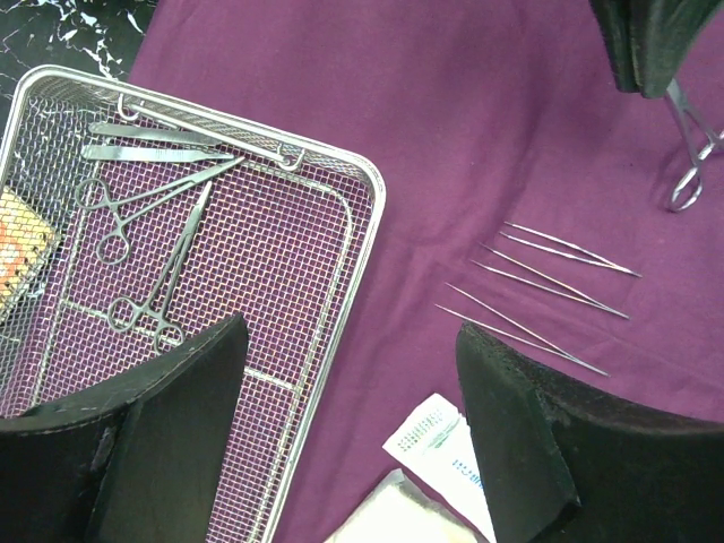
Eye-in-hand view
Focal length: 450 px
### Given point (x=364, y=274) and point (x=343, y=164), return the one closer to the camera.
Closer: point (x=343, y=164)

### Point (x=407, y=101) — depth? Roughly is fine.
The depth is 322 millimetres.

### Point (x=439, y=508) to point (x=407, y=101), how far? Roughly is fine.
~301 millimetres

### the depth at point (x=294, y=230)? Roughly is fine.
About 336 millimetres.

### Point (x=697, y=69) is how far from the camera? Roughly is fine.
298 millimetres or so.

